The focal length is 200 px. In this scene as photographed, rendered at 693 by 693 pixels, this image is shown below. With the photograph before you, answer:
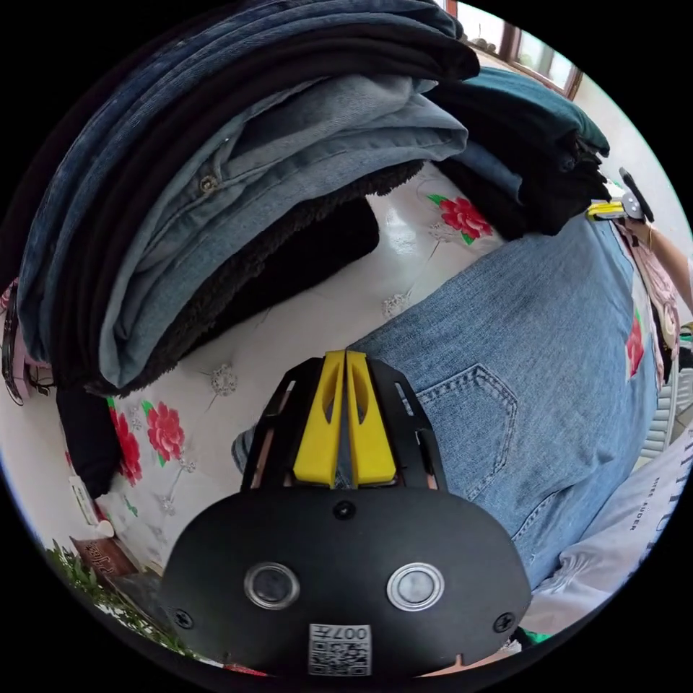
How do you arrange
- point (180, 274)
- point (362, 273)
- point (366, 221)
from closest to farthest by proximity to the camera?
point (180, 274) < point (366, 221) < point (362, 273)

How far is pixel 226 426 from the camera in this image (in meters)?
0.205

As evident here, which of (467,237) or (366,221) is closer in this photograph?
(366,221)

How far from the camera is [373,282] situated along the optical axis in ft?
0.741

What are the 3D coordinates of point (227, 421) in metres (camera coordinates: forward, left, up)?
(0.206, 0.144, -0.083)

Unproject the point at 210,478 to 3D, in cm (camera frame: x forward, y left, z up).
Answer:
(19.4, 18.0, -16.4)

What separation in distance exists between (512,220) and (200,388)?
50.1 cm

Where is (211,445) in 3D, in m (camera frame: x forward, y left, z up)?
(0.202, 0.173, -0.117)

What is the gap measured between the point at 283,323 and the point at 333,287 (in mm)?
70

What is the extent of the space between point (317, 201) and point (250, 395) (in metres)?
0.200

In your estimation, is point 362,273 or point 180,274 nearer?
point 180,274

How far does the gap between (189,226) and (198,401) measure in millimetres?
218

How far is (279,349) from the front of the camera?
218 millimetres

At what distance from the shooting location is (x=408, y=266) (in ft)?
0.747

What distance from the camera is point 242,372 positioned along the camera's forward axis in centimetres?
21.6

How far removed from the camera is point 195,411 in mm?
211

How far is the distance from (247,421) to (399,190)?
1.266ft

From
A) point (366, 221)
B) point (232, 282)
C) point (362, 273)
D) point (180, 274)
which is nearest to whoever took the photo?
point (180, 274)

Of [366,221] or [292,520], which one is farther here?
[366,221]

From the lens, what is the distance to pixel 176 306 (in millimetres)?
104

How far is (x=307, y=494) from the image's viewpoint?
0.050 m

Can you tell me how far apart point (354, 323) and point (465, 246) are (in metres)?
0.191

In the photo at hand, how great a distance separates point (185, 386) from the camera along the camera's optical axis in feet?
0.712
